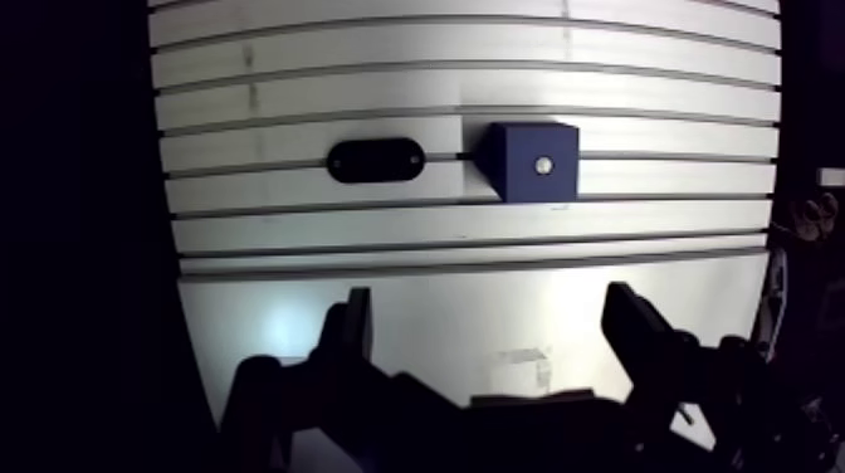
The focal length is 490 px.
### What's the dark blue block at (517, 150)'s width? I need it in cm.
7.6 cm

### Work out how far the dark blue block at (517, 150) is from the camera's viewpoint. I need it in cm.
44.3 cm

